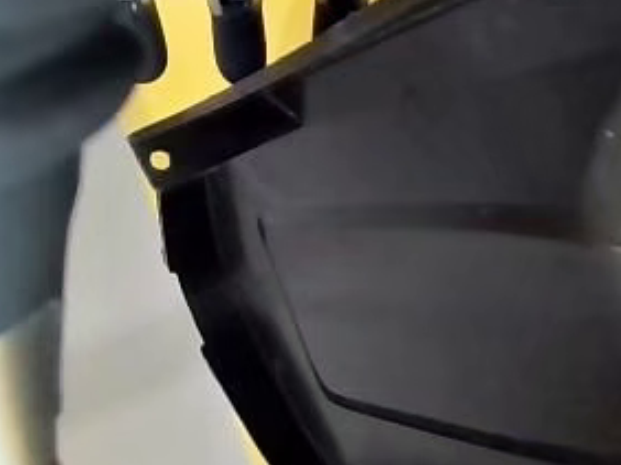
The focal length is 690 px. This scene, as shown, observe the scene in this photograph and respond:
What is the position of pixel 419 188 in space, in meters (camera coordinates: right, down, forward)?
(0.030, -0.012, 0.189)

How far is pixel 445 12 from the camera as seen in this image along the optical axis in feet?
0.484

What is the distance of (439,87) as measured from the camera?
6.55 inches

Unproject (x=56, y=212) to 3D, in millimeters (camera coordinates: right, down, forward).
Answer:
(-24, -2, 67)

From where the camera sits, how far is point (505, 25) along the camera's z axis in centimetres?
14.5

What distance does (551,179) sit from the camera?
153mm

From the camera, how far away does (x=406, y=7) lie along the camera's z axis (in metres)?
0.118

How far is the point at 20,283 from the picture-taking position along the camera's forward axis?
6.8 cm

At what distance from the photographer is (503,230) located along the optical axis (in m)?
0.171

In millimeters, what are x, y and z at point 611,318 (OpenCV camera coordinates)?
(66, 19, 155)

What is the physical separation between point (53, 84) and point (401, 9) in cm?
7.6

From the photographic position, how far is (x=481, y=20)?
5.86 inches

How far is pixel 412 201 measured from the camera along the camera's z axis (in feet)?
0.639
